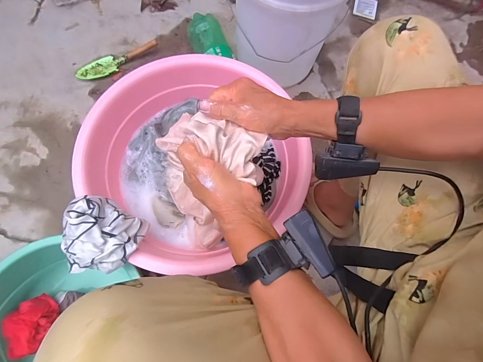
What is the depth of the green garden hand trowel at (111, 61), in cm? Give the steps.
Opposite edges: (75, 76), (156, 46)
Physical span ≈ 27.2 cm
Span in pixels = √((156 - 75)² + (76 - 46)²) = 86 px
Focal length ≈ 260 px
Depth = focal length × physical span / span in pixels = 260 × 27.2 / 86 = 82.2 cm
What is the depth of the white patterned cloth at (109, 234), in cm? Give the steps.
Opposite edges: (62, 227), (148, 227)
Physical span ≈ 15.5 cm
Span in pixels = 148 - 62 = 86 px
Depth = focal length × physical span / span in pixels = 260 × 15.5 / 86 = 46.9 cm
